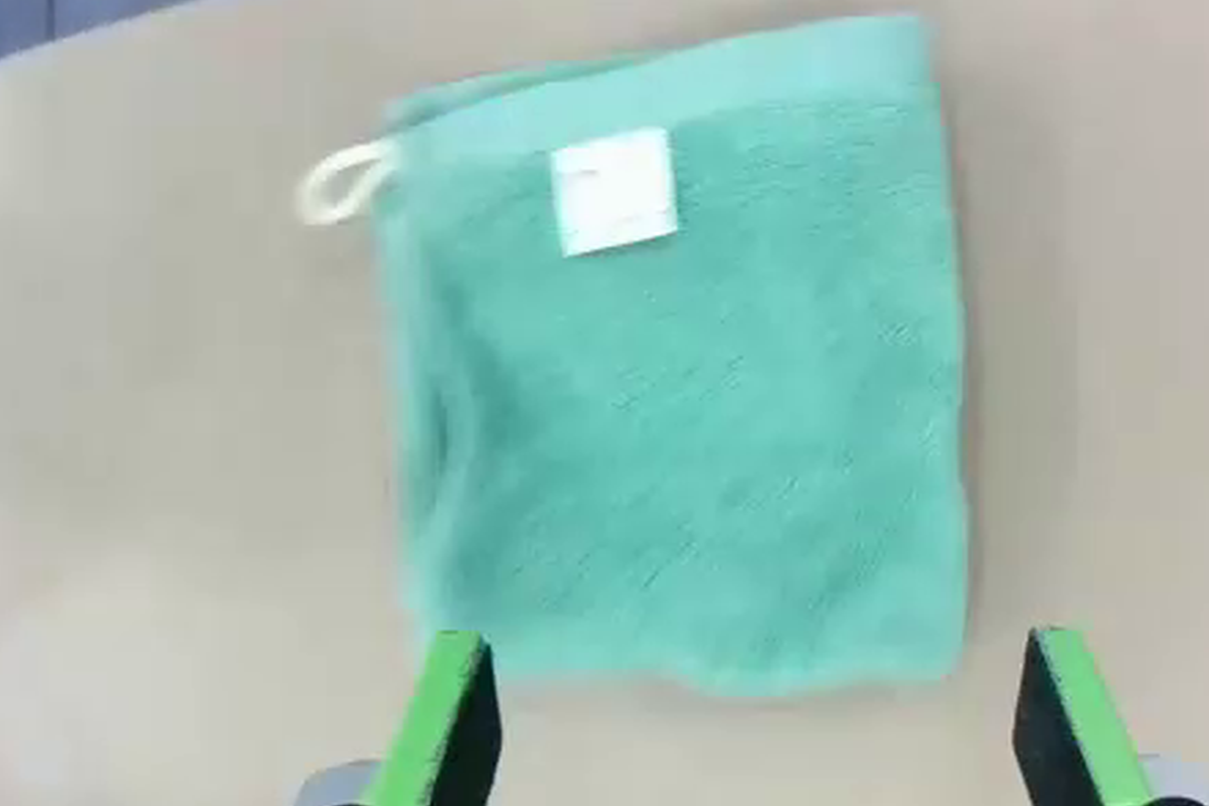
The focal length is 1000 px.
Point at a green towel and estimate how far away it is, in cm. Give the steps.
Location: (689, 371)
Edges: (650, 52), (707, 691)
Span in pixels = √((707 - 650)² + (691 - 52)²) = 642 px
Physical span ≈ 18.5 cm
Distance = focal length × physical span / span in pixels = 1000 × 18.5 / 642 = 28.8 cm
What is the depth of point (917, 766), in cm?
31.0
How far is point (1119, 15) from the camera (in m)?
0.270
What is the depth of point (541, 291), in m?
0.285
